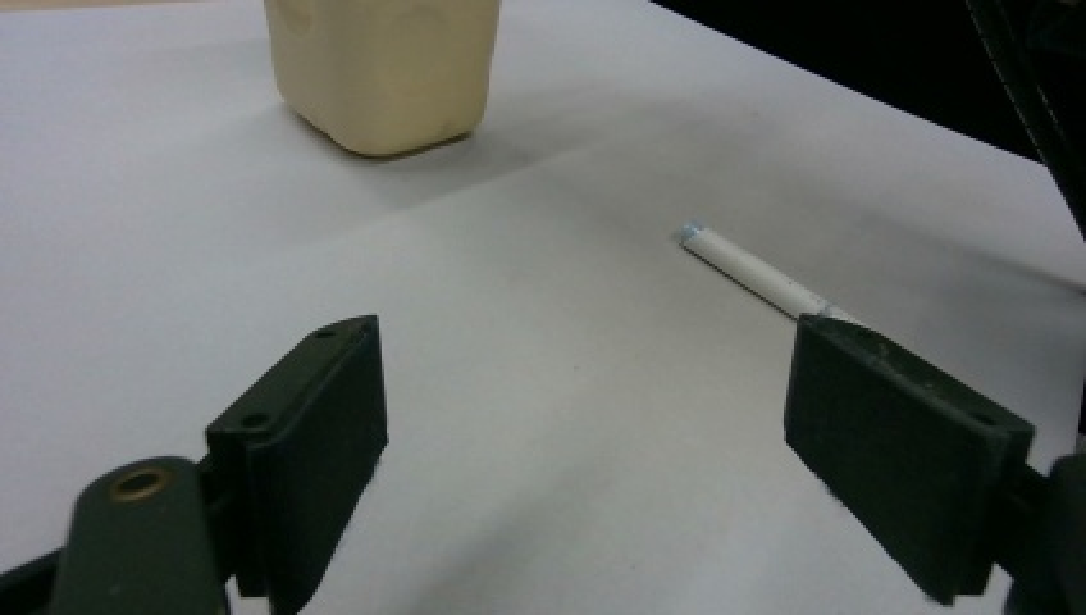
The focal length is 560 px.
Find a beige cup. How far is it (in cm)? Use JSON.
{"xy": [382, 60], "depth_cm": 22.0}
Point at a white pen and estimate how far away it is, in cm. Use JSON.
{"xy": [741, 265], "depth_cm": 23.8}
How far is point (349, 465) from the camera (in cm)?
8.3
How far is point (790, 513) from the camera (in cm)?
16.3
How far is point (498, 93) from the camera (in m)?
0.343
